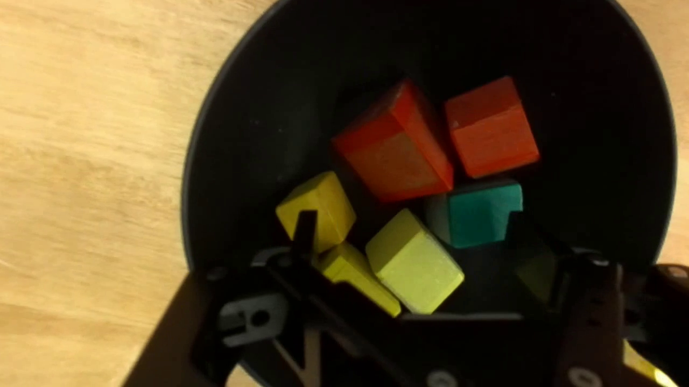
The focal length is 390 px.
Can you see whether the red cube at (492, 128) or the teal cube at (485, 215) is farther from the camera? The teal cube.
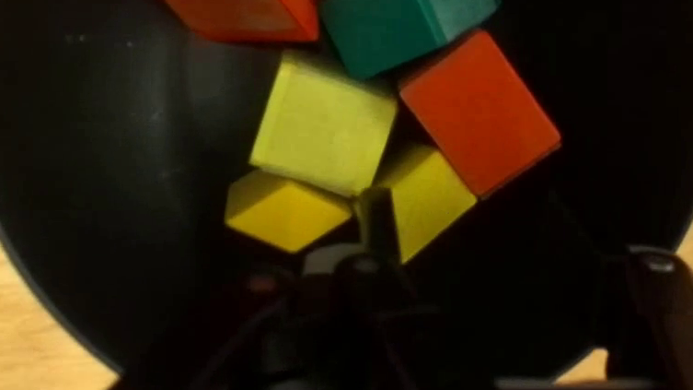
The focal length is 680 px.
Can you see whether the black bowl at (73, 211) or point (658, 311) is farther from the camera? The black bowl at (73, 211).
